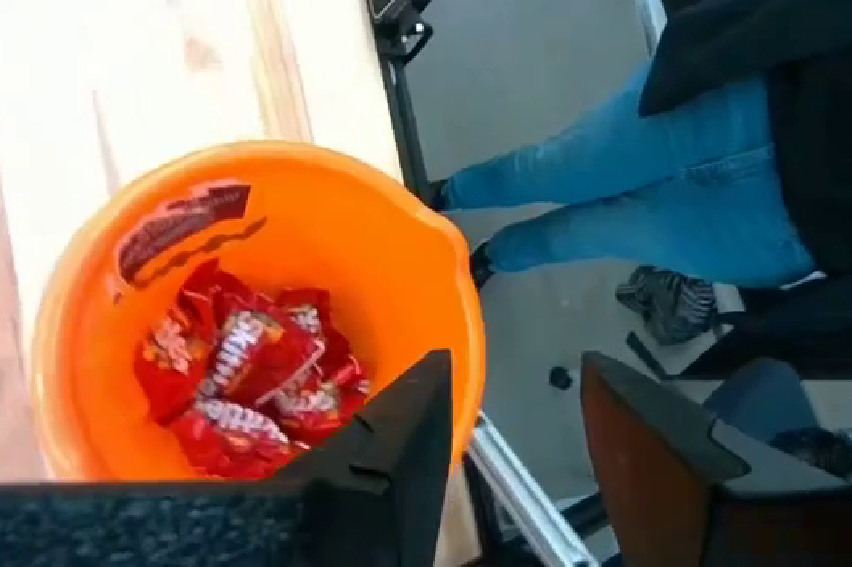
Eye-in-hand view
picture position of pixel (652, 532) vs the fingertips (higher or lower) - lower
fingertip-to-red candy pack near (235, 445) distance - 205 mm
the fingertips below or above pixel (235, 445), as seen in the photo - above
